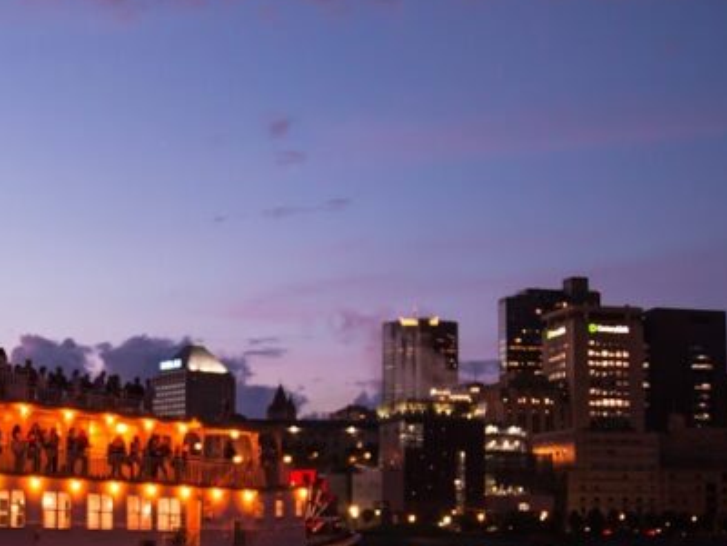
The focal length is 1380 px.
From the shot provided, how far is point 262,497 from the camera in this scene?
59.7 m

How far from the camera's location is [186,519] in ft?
181

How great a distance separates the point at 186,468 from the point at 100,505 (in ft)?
15.9

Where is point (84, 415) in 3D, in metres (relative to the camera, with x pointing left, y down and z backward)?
(10.57, 5.41, -51.38)

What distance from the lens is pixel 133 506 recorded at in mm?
52569

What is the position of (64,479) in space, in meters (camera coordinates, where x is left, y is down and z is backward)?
(10.93, 7.55, -49.36)

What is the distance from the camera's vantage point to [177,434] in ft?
183

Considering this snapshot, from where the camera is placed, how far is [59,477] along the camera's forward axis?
1926 inches

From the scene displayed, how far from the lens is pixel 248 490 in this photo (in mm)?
58239

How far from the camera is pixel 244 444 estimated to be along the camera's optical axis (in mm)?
58703

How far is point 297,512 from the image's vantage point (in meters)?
61.8

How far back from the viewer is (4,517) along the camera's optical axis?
4702 centimetres

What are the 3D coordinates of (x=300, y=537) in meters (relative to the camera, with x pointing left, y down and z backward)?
(2.77, 11.74, -60.47)
